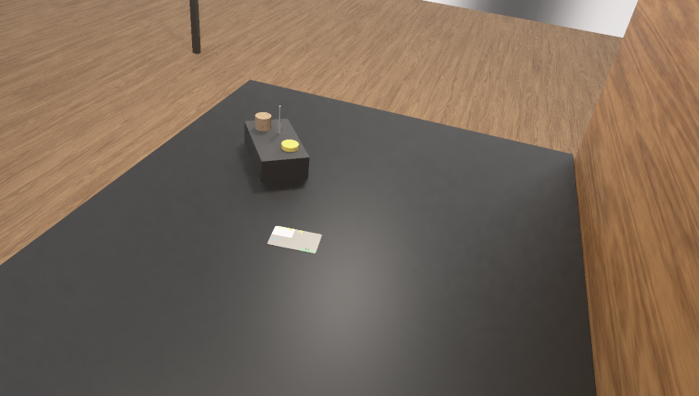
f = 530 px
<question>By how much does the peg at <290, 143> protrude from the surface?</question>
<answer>0.9 centimetres</answer>
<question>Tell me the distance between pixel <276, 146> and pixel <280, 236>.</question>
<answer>23.6 centimetres</answer>
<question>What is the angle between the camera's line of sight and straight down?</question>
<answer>56 degrees</answer>
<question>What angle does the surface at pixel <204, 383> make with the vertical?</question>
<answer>90 degrees</answer>
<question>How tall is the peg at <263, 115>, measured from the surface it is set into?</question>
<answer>2.9 centimetres</answer>
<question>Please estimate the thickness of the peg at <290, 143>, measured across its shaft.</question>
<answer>3.5 centimetres</answer>
